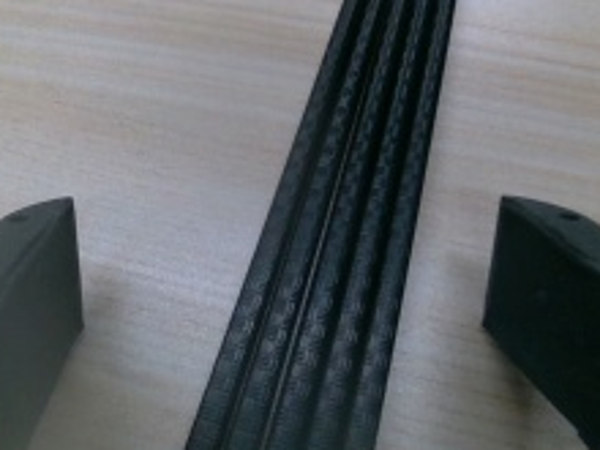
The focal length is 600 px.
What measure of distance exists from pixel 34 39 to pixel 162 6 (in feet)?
0.10

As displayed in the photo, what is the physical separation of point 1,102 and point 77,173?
2.6cm

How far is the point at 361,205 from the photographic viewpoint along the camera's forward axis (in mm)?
115

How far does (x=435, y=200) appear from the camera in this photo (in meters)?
0.12

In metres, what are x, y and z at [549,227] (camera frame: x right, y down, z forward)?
(0.032, 0.000, 0.081)

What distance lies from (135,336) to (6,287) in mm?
41

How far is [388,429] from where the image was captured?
101 millimetres

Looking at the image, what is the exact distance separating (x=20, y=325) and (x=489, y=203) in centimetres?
8.8

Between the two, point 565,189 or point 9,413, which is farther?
point 565,189

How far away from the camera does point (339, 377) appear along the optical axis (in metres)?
0.10

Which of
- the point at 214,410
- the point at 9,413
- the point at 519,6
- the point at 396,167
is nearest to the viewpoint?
the point at 9,413

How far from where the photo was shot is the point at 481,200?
11.9cm

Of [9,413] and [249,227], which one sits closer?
[9,413]

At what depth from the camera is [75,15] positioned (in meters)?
0.13

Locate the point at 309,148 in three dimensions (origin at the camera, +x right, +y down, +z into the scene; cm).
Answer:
(0.2, -1.5, 11.9)

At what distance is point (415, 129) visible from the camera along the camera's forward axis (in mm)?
122

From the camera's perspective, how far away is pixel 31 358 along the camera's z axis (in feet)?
0.23

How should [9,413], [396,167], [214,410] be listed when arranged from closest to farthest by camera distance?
[9,413], [214,410], [396,167]

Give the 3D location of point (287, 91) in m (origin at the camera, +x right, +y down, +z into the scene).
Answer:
(-0.003, -0.029, 0.127)

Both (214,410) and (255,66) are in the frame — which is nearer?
(214,410)

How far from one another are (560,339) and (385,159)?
5.1 cm

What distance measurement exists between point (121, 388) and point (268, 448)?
0.03 metres

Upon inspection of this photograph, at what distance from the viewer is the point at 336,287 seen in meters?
0.11
